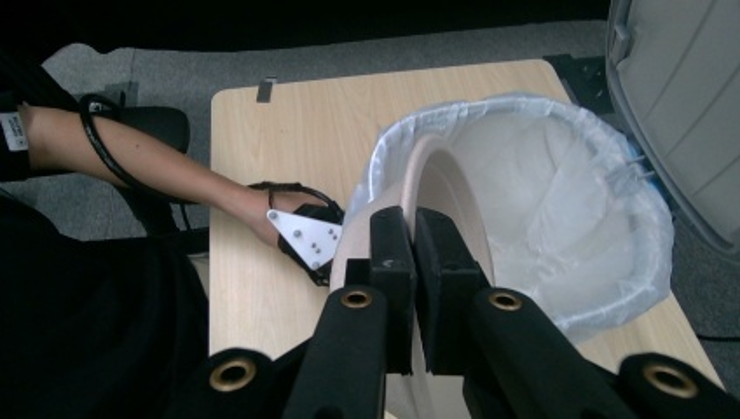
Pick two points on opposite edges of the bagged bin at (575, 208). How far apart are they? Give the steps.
Real span ~ 22.0 cm
Edges: (389, 127), (669, 273)
Apparent span = sqrt((669 - 389)**2 + (273 - 127)**2) = 316 px
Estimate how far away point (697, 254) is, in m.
1.27
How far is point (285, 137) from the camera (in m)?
0.59
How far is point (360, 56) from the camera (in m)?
1.53
